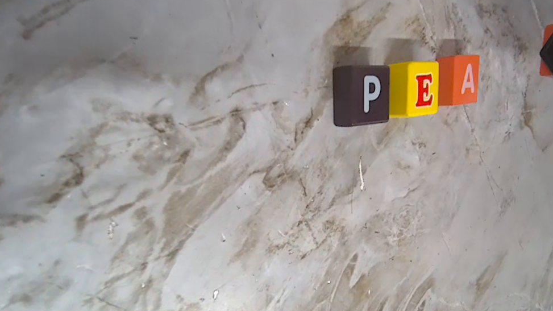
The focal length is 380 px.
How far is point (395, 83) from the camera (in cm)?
22.4
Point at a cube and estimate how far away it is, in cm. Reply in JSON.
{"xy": [460, 69], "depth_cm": 25.1}
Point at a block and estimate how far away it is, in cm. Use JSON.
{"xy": [361, 83], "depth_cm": 20.3}
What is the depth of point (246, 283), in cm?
20.0
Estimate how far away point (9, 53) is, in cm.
12.7
